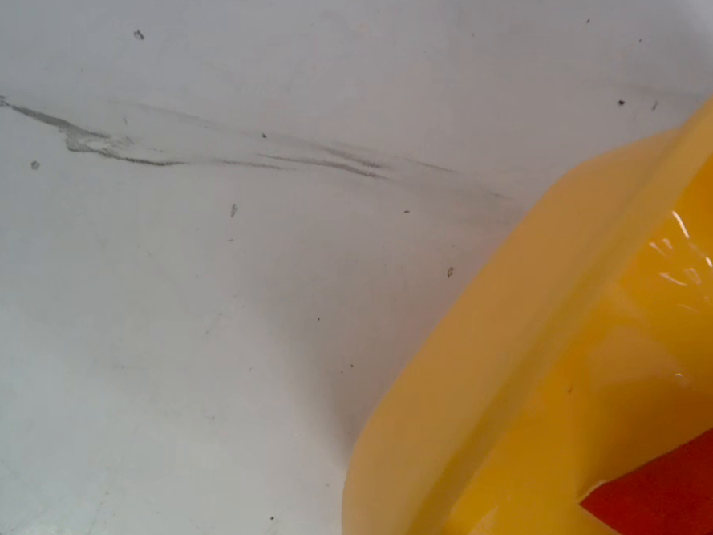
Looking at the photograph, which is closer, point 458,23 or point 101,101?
point 101,101

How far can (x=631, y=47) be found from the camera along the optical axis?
187 millimetres

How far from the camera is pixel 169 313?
0.153 m

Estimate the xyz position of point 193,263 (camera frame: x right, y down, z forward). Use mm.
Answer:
(-47, -1, 155)

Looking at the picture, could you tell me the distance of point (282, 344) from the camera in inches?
6.30

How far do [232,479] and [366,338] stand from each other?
0.056m

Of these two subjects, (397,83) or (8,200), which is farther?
(397,83)

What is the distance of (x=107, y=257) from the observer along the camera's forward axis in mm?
150

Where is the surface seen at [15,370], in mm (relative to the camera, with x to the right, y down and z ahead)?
(-93, 26, 145)

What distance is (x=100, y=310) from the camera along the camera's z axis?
0.490 feet

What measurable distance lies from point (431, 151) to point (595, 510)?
0.115 m

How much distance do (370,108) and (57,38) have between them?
3.52 inches

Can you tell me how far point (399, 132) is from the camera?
16.8cm

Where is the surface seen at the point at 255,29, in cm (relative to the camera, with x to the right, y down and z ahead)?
(-3.0, -6.5, 15.9)

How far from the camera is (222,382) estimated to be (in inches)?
6.15

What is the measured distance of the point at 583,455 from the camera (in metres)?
0.167

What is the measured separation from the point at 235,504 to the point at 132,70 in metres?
0.121

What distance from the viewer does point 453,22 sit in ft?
0.568

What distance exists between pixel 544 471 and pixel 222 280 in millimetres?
112

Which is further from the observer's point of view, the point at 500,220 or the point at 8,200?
the point at 500,220

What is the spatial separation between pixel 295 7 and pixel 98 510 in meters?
0.147
